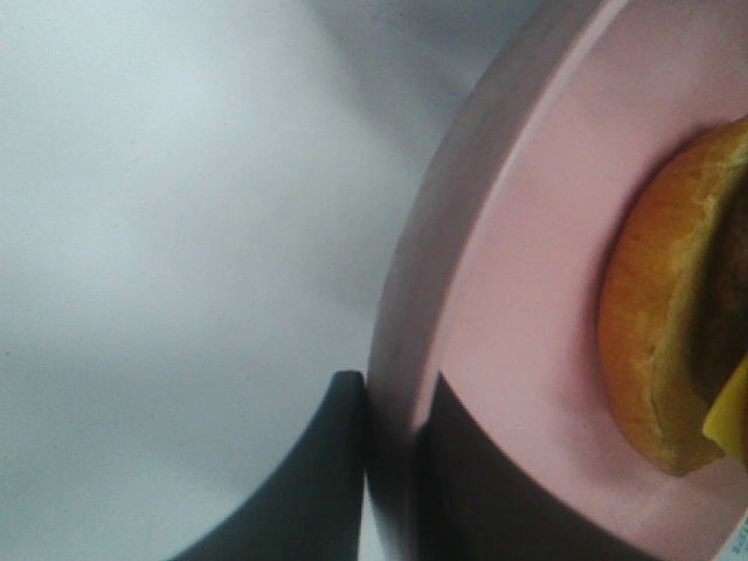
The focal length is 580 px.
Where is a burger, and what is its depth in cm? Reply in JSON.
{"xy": [655, 314], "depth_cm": 13.8}
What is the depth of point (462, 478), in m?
0.079
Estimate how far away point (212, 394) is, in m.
0.243
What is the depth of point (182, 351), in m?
0.229
